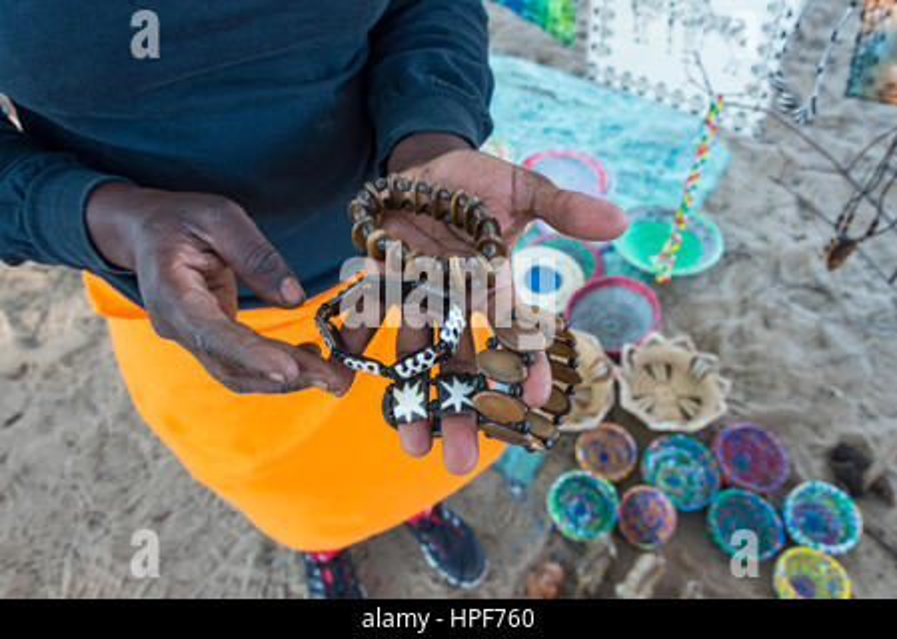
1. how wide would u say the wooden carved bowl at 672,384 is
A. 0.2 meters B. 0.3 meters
A
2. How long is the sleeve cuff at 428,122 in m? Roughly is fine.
0.1 meters
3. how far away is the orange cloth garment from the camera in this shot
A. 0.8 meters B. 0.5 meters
A
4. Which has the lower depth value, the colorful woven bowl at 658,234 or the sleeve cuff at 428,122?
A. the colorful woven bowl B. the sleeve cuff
B
